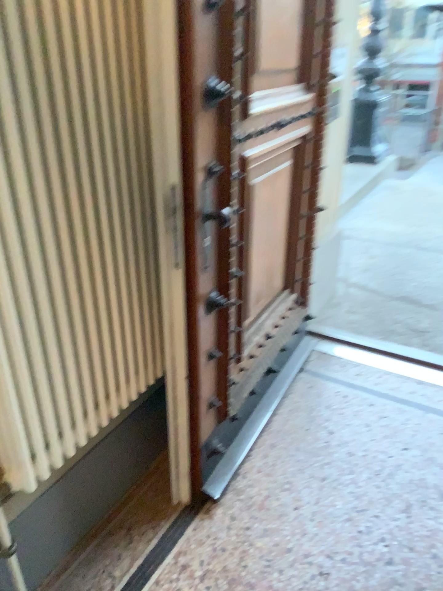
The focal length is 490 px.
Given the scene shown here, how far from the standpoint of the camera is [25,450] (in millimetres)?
1217

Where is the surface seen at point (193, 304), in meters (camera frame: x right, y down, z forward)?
(-0.08, 0.05, 1.43)

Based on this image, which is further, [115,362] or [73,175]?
[115,362]

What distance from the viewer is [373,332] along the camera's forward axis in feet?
9.45

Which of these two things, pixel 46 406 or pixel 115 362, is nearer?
pixel 46 406

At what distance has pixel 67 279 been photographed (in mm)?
1201

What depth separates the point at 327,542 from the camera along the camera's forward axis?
1606 millimetres

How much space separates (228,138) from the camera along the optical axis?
50.7 inches

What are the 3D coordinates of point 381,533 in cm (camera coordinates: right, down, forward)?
(54, 82, 164)

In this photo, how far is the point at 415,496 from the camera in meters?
1.79

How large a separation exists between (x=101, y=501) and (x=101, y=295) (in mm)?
792

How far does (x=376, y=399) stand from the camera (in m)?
2.30

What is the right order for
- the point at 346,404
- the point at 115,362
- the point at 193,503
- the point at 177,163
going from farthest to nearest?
the point at 346,404 > the point at 193,503 > the point at 115,362 > the point at 177,163

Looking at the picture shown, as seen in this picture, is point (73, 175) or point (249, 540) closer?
point (73, 175)

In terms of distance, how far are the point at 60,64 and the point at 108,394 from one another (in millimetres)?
926

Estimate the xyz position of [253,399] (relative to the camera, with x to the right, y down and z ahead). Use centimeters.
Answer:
(14, 48, 212)

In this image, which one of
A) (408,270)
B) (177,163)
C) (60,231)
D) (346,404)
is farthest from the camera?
(408,270)

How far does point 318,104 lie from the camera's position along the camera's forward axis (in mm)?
2594

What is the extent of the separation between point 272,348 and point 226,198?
104cm

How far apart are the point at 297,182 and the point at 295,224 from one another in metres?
0.20

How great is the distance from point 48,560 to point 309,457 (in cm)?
101

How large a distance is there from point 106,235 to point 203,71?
0.48 m

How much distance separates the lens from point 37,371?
1174 millimetres
